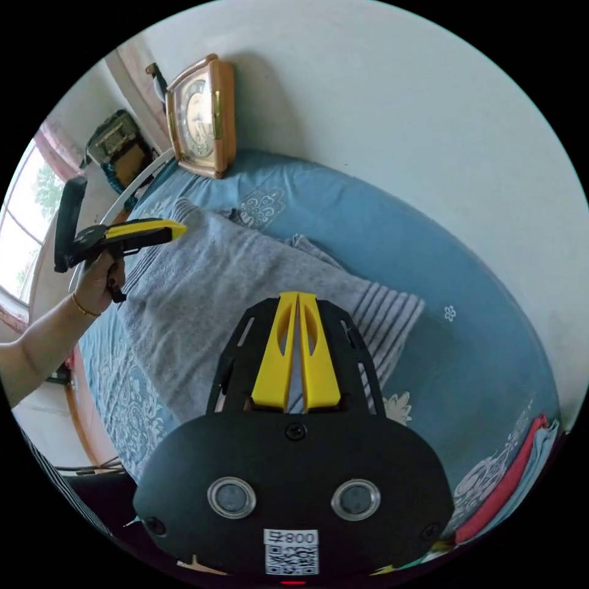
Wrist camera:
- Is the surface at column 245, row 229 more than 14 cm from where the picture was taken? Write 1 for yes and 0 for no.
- 1
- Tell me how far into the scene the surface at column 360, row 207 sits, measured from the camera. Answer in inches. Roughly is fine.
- 11 in or so.
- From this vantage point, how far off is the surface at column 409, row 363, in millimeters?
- About 185 mm.
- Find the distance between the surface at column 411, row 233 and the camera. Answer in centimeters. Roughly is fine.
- About 24 cm.
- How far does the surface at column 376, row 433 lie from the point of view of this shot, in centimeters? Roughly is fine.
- It's roughly 4 cm from the lens.
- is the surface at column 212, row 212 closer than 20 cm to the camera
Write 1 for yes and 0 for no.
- 0
